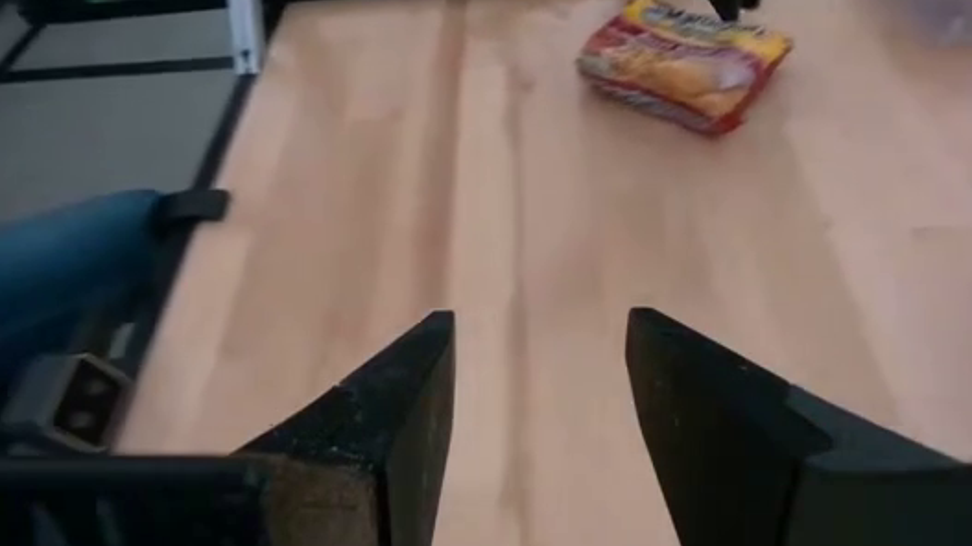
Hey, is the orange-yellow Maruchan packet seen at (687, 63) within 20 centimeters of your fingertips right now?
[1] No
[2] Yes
[1] No
